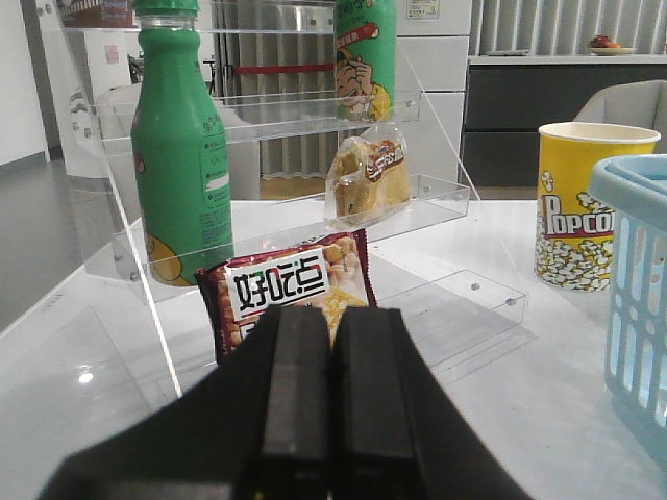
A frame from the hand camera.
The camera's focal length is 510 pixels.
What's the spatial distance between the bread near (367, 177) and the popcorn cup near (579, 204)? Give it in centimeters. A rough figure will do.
25cm
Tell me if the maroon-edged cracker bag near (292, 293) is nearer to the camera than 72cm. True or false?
true
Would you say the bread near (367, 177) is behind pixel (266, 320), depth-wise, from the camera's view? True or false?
true
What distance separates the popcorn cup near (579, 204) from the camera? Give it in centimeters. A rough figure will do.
55cm
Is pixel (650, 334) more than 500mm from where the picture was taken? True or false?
false
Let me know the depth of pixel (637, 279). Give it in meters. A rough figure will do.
0.35m
